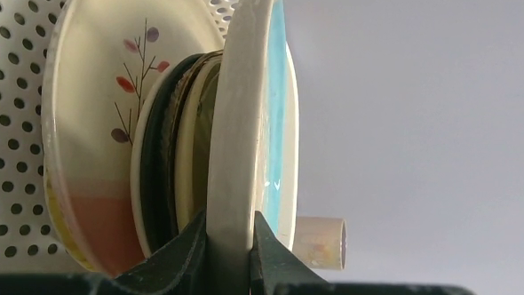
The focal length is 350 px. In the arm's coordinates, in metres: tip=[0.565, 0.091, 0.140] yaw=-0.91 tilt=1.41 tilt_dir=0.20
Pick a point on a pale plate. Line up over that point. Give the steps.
Pale plate: at (134, 19)
Where the gripper would land: (163, 217)
Gap right in the image ≈ -0.006 m
Gap up in the image ≈ 0.106 m
Image right, in the arm's axes = (cos(yaw), sin(yaw)) = (cos(-0.91), sin(-0.91)) = (0.614, -0.790)
Image up, in the arm's axes = (-sin(yaw), cos(yaw)) = (0.790, 0.614)
Move = gap right × image right + gap up × image up = -0.006 × (0.614, -0.790) + 0.106 × (0.790, 0.614) = (0.080, 0.070) m
Goal = tip + move = (0.565, 0.091) + (0.080, 0.070) = (0.645, 0.161) m
Distance to move = √(0.080² + 0.070²) = 0.106 m
Already lined up (within 0.02 m)? 0.106 ≥ 0.02, so no
